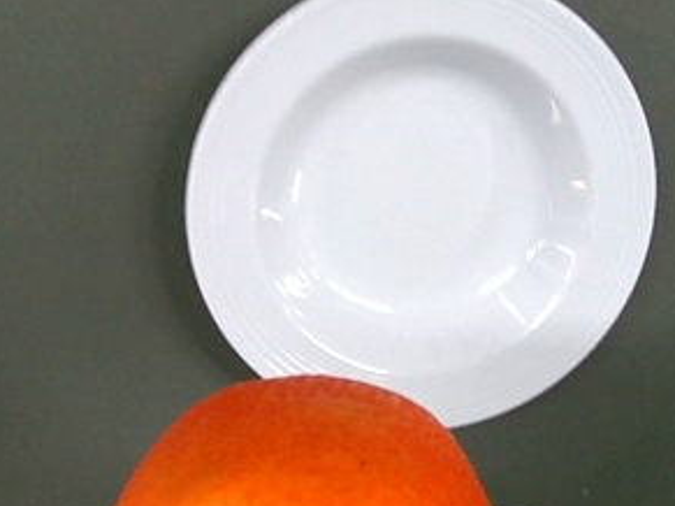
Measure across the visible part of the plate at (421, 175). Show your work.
Actual span ≈ 21.9 cm
Opposite edges: (201, 126), (646, 245)
Span in the image = √((646 - 201)² + (245 - 126)²) = 461 px
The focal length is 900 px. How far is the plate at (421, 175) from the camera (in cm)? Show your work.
Distance from the camera = focal length · actual span / span in the image = 900 · 21.9 / 461 = 42.8 cm
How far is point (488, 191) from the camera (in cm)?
44.3
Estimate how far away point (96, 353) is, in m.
0.444
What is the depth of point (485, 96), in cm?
42.5
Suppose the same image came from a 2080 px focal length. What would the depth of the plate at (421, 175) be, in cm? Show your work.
Distance from the camera = focal length · actual span / span in the image = 2080 · 21.9 / 461 = 98.8 cm
